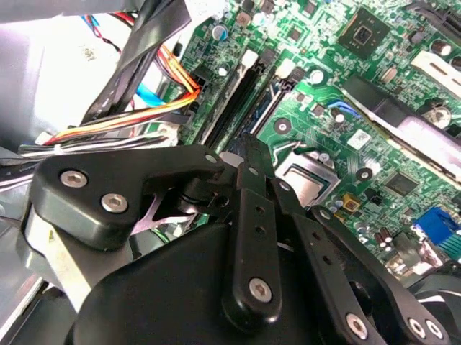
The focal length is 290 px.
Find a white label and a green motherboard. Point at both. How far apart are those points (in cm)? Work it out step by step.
White label: pixel (361, 138), depth ≈ 19.9 cm
Green motherboard: pixel (336, 39), depth ≈ 16.7 cm
Offset across the image ≈ 6.2 cm
Depth offset = 19.9 - 16.7 = 3.2 cm
Straight-line distance = √(offset across the image² + depth offset²) = √(6.2² + 3.2²) = 7.0 cm
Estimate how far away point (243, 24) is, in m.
0.165
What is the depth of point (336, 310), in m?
0.069
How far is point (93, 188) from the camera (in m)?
0.075
